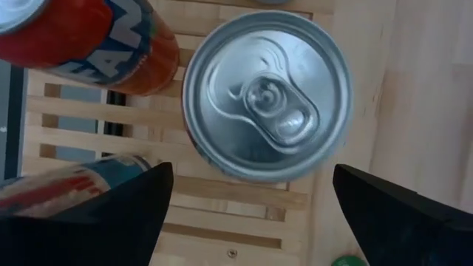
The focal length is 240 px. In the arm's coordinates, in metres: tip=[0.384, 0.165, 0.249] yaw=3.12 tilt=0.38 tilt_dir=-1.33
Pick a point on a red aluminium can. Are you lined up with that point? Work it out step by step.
Red aluminium can: pixel (99, 41)
Where the gripper would land: (261, 160)
Offset right in the image ≈ -0.067 m
Offset up in the image ≈ 0.059 m
Image right, in the arm's axes = (cos(yaw), sin(yaw)) = (cos(3.12), sin(3.12)) = (-1.000, 0.022)
Image up, in the arm's axes = (-sin(yaw), cos(yaw)) = (-0.022, -1.000)
Move = offset right * image right + offset up * image up = -0.067 * (-1.000, 0.022) + 0.059 * (-0.022, -1.000) = (0.066, -0.060) m
Target = tip + move = (0.384, 0.165) + (0.066, -0.060) = (0.450, 0.105) m
Length of the move = sqrt(0.066^2 + (-0.060)^2) = 0.089 m
Lined up (within 0.02 m)? 0.089 >= 0.02, so no
